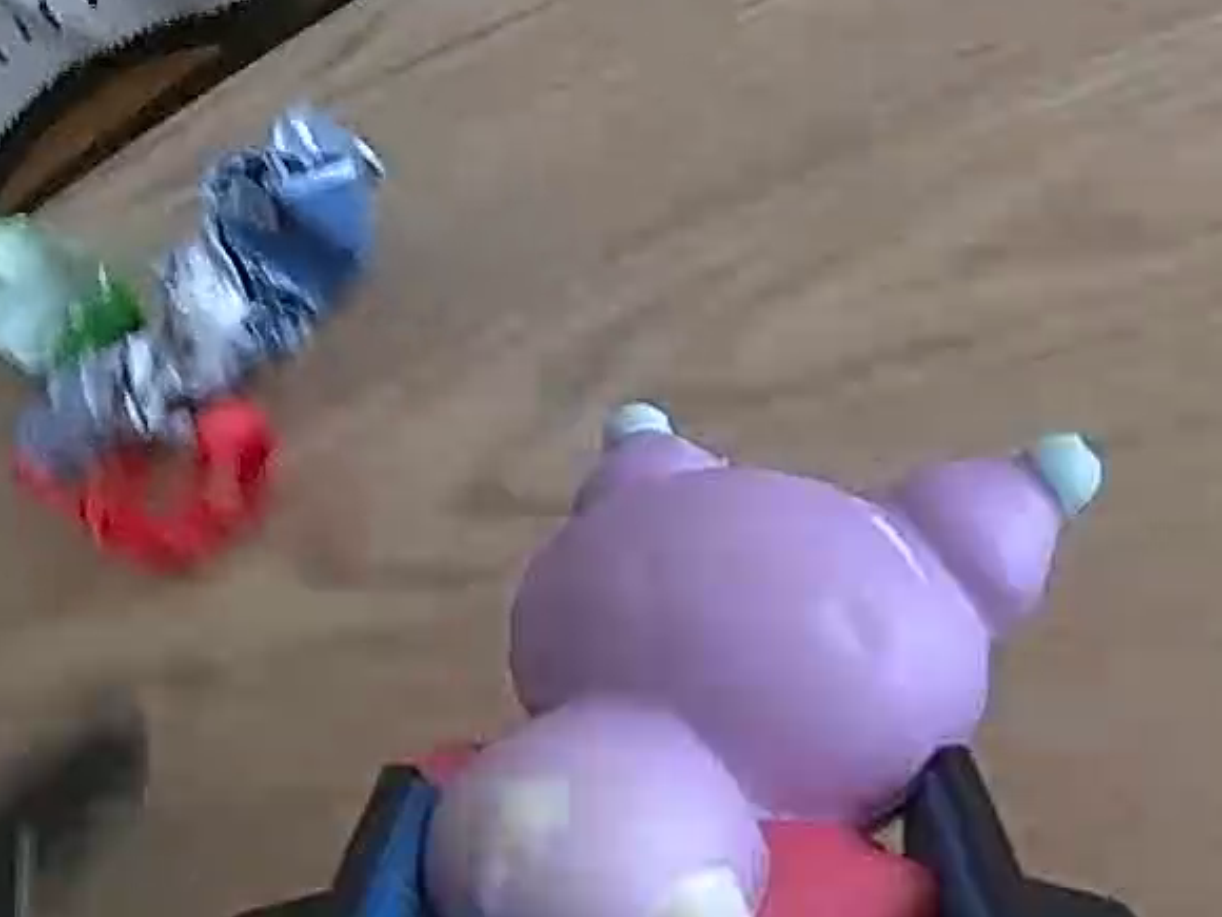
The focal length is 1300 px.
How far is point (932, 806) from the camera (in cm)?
11.0
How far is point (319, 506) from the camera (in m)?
0.248
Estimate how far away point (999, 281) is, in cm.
20.0
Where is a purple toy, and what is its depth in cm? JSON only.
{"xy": [734, 646], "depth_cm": 11.0}
